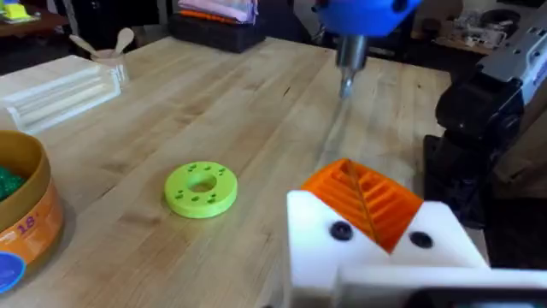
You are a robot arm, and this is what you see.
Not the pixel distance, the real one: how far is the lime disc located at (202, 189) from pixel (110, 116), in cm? 26.1 centimeters
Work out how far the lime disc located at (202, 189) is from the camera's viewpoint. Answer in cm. 40.2 centimeters
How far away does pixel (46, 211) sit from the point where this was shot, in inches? 11.2 inches
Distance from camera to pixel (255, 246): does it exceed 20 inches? no
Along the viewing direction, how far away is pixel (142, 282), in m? 0.302 meters
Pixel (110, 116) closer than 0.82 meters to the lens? yes
